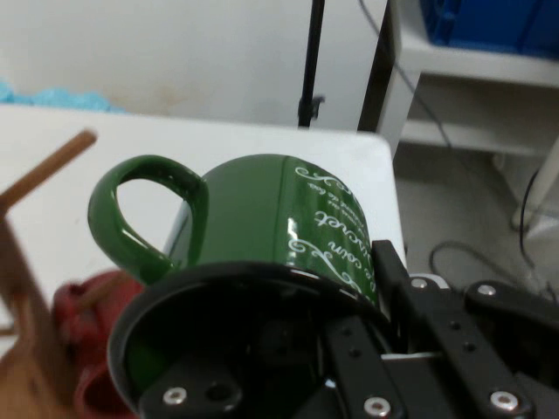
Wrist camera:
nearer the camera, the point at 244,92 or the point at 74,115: point at 74,115
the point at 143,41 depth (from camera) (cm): 107.6
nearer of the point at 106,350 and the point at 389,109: point at 106,350
